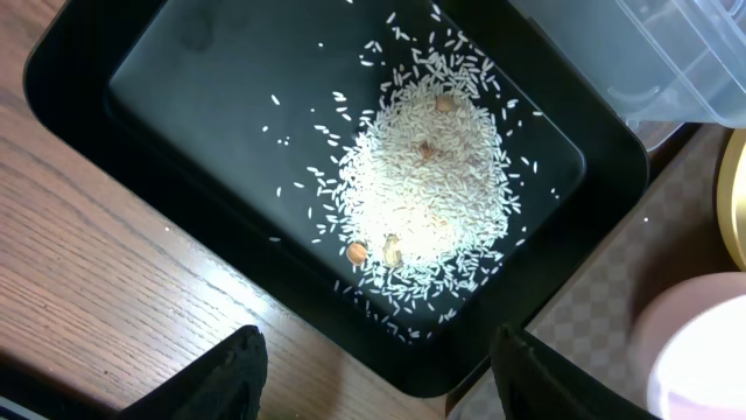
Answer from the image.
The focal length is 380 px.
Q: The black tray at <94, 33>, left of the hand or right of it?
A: Left.
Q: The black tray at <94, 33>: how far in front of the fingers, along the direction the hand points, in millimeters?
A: 135 millimeters.
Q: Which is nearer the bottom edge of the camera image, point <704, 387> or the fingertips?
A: Point <704, 387>.
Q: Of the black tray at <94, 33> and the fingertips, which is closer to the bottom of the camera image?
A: The fingertips.
